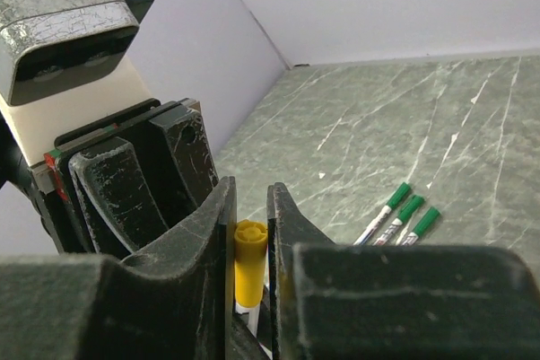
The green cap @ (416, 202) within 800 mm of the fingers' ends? yes
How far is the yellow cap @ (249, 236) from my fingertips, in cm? around 3.1 cm
